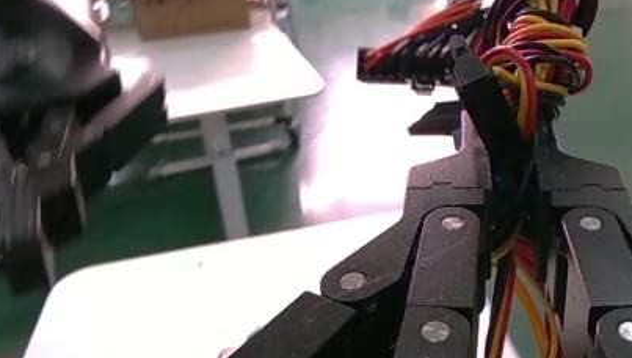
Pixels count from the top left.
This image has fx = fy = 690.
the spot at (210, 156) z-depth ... 6.4 ft.
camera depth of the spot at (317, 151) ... 9.7 ft.
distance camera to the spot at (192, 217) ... 8.6 ft.
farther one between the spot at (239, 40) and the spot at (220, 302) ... The spot at (239, 40).
